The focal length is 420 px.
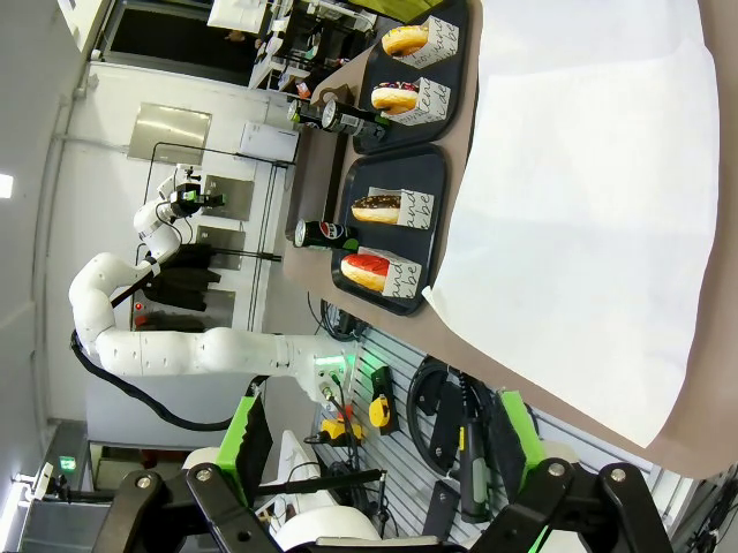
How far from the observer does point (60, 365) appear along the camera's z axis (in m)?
2.750

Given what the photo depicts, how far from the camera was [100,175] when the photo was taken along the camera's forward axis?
105.67 inches

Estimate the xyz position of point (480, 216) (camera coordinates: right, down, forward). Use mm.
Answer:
(131, -82, 453)

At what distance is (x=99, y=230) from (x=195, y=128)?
3.519 ft

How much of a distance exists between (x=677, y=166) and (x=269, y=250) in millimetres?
3114

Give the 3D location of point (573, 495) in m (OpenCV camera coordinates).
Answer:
(0.050, 0.049, 0.084)

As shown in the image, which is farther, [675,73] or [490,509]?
[490,509]

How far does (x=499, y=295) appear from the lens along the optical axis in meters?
0.429

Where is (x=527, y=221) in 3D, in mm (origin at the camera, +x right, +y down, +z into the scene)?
(167, -69, 400)

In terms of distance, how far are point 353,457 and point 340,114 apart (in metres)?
0.780

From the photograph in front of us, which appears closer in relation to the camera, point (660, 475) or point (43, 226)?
point (660, 475)

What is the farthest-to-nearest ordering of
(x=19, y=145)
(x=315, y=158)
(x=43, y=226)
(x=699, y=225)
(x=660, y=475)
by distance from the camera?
(x=43, y=226) > (x=19, y=145) > (x=315, y=158) > (x=660, y=475) > (x=699, y=225)

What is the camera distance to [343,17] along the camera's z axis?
6.408ft

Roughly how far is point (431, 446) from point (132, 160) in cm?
303.6

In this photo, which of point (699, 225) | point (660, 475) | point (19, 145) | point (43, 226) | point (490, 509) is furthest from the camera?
point (43, 226)

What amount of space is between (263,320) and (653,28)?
321.9 centimetres

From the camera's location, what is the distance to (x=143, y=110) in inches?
107.04

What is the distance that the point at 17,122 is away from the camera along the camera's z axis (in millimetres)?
1744

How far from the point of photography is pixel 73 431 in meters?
2.798

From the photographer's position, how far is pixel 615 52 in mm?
303

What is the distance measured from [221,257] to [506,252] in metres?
2.851

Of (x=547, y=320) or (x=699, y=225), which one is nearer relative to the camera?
(x=699, y=225)

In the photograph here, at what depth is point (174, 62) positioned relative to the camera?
2863 millimetres
